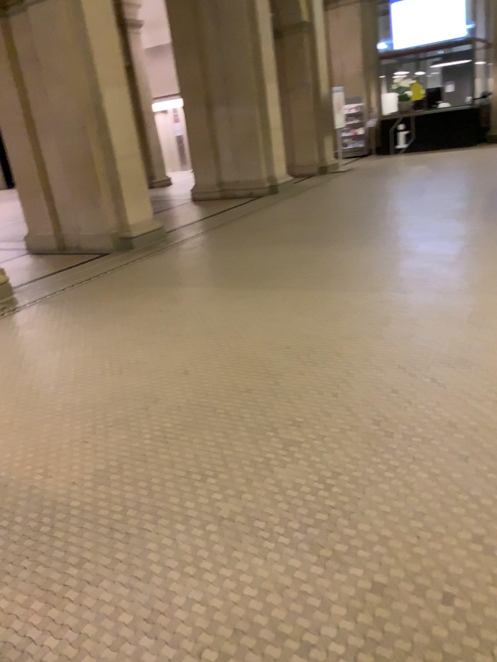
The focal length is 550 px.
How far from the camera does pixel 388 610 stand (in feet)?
5.13

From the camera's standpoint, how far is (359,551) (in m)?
1.78

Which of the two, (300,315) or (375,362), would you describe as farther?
(300,315)

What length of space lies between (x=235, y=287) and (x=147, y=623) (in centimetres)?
340

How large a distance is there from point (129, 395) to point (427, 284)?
96.1 inches

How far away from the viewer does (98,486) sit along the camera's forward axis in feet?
7.64

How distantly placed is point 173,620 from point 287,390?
4.76 feet

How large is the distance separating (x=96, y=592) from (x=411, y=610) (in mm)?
987

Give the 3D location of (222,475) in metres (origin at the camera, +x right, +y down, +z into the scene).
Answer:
(-0.10, 0.64, 2.28)

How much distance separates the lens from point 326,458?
230 centimetres

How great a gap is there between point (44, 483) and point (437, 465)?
167 centimetres

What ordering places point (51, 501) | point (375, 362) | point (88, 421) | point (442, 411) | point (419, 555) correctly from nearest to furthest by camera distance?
point (419, 555), point (51, 501), point (442, 411), point (88, 421), point (375, 362)

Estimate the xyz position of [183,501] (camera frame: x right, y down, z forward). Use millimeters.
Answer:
(-251, 704, 2156)

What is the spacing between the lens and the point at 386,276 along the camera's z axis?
453cm

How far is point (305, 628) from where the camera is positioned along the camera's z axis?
1.55m

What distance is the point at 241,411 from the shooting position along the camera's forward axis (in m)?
2.77

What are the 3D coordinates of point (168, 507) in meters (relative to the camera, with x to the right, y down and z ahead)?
(-0.31, 0.72, 2.14)

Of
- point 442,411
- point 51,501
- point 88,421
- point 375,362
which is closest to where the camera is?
point 51,501

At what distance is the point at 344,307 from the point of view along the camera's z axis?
3982 millimetres

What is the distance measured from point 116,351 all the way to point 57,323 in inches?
42.1

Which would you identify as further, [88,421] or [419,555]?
[88,421]

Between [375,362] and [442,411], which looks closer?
[442,411]

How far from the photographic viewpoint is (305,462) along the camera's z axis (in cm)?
229
